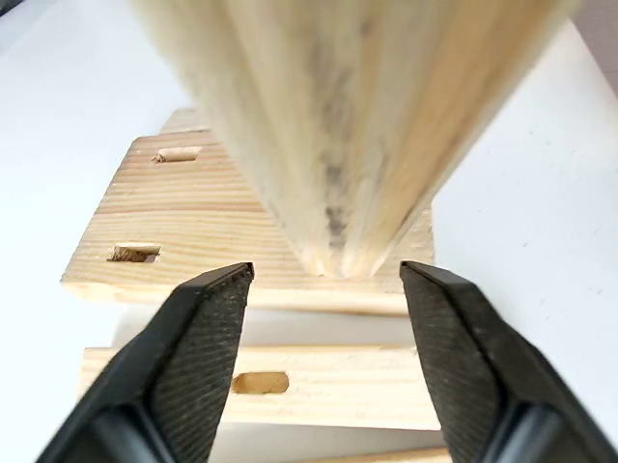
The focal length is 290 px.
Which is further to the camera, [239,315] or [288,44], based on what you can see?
[239,315]

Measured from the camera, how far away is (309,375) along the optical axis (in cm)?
13.9

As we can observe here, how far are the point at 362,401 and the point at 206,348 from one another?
0.294 ft

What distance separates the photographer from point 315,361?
14.1 cm

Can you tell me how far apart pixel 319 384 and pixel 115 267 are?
131mm

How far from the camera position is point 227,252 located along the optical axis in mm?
156

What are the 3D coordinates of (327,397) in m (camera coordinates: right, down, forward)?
(0.005, 0.068, 0.134)

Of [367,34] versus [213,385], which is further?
[213,385]

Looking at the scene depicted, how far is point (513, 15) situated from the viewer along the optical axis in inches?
1.65

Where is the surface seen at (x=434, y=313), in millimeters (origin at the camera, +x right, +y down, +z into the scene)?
(30, 16, 75)

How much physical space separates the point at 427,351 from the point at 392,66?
6.9 centimetres

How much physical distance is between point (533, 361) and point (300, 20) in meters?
0.071

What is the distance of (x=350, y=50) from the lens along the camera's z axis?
0.149ft

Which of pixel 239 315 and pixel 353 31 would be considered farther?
pixel 239 315

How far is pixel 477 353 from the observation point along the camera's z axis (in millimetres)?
57

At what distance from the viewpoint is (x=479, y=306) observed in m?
0.066

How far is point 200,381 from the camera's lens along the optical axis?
0.215 feet

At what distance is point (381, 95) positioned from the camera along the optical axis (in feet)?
0.173

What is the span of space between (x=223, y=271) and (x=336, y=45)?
6.6 cm

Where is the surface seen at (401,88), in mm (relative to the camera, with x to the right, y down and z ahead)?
(15, -28, 51)
